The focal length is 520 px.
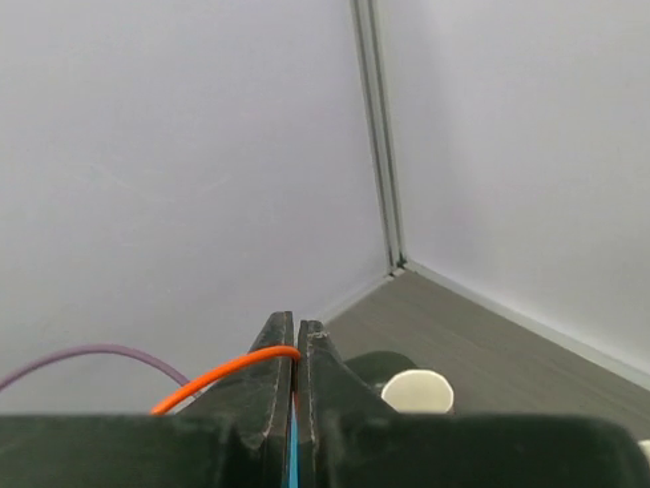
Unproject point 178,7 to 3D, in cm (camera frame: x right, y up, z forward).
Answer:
(-18.0, 29.1, 64.4)

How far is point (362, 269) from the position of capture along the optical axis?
1.013m

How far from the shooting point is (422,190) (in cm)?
91.4

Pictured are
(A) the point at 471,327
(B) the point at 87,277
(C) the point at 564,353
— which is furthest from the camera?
(A) the point at 471,327

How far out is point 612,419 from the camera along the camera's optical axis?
0.654 metres

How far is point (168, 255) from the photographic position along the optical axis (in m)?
0.751

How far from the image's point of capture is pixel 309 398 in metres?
0.087

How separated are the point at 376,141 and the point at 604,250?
0.400 metres

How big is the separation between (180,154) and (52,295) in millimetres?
252

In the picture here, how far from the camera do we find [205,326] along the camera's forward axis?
2.733 feet

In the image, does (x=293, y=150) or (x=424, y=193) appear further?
(x=424, y=193)

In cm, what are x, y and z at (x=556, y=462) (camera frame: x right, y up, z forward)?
(1.5, -1.4, 3.3)

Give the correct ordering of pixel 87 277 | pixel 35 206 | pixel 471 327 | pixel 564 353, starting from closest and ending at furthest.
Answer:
pixel 35 206, pixel 87 277, pixel 564 353, pixel 471 327

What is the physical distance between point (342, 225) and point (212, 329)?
0.294m

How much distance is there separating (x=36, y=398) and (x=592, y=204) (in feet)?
2.574

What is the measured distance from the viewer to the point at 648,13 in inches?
20.71

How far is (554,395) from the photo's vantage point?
2.293 feet

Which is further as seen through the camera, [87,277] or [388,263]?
[388,263]

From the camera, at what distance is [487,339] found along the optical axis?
80.6 cm

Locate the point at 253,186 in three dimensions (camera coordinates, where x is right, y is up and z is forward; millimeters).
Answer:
(-111, 87, 800)

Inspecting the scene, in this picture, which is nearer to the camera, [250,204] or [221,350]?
[250,204]

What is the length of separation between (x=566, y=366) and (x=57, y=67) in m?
0.760

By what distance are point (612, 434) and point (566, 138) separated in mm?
691
